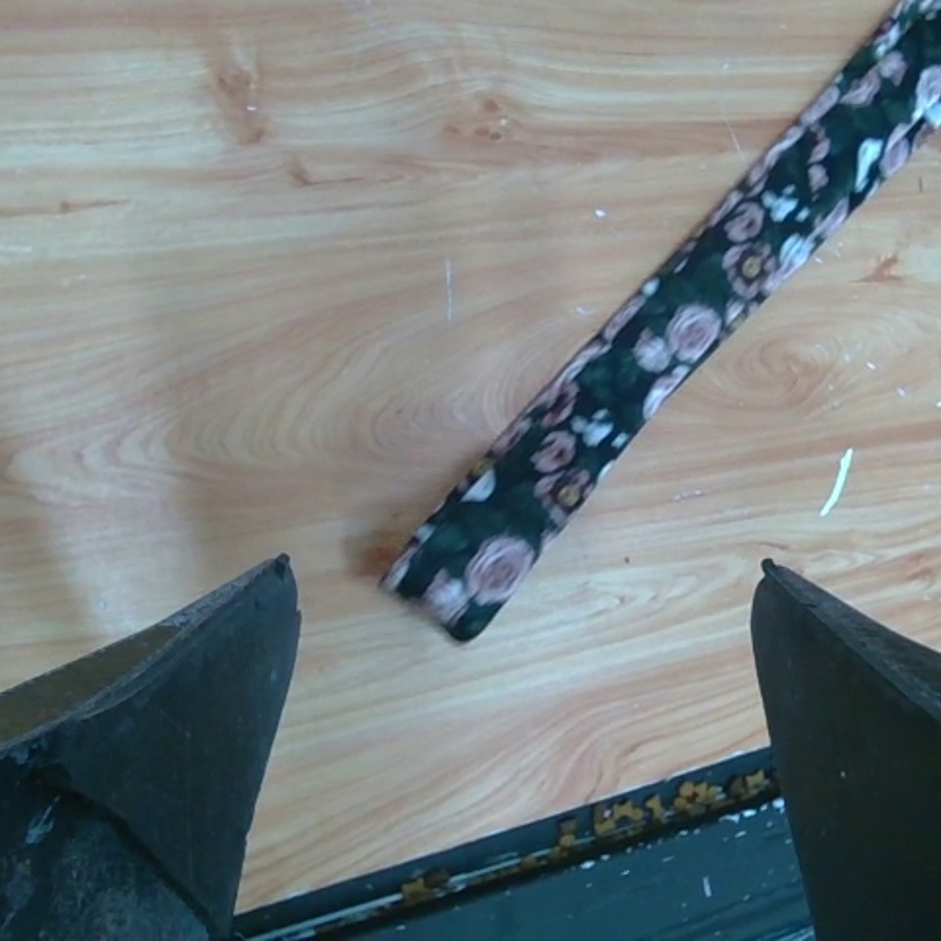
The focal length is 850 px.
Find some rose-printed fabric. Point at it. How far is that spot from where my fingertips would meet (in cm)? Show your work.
Where the fingertips would meet: pixel (524, 578), depth ≈ 14.9 cm
Rose-printed fabric: pixel (906, 79), depth ≈ 37.3 cm
Forward = object depth - fingertip depth = 37.3 - 14.9 = 22.4 cm
Right of the fingertips ≈ 16.8 cm
Down from the fingertips ≈ -19.5 cm
Total distance = √(forward² + right² + down²) = √(22.4² + 16.8² + (-19.5)²) = 34.1 cm
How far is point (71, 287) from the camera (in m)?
0.275
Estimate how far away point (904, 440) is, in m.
0.396
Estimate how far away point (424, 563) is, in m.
0.307
